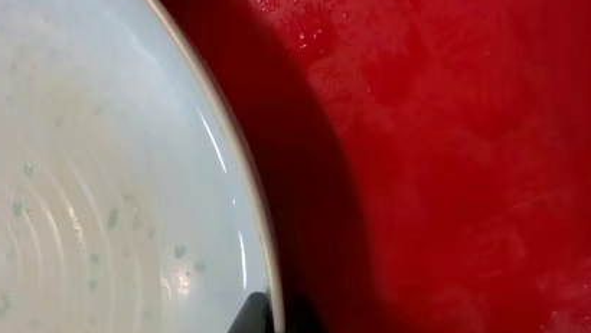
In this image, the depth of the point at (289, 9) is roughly 8.5 centimetres.
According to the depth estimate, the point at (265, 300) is 8.8 centimetres from the camera.
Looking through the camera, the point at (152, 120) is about 9.5 centimetres away.
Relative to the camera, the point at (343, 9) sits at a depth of 8.3 centimetres.
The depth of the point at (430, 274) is 9.0 centimetres.
